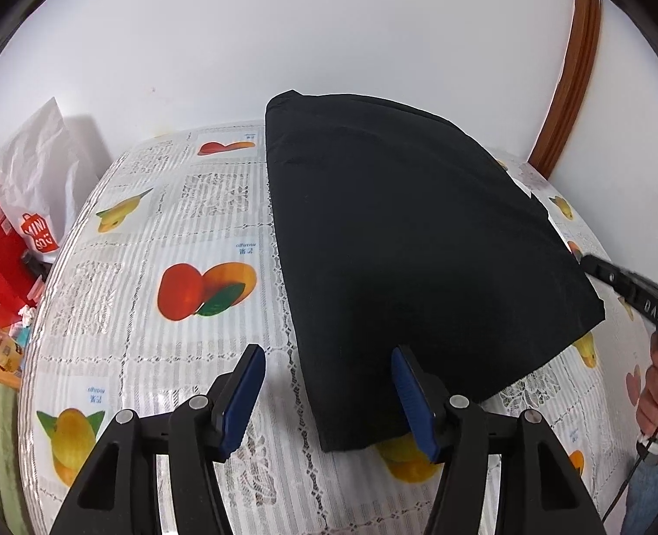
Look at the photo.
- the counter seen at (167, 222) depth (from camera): 23.6 cm.
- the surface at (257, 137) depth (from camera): 36.7 cm.
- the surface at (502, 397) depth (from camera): 14.8 cm.
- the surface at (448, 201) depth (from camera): 19.9 cm.
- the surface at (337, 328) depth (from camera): 13.2 cm.
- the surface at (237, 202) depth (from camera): 26.2 cm.
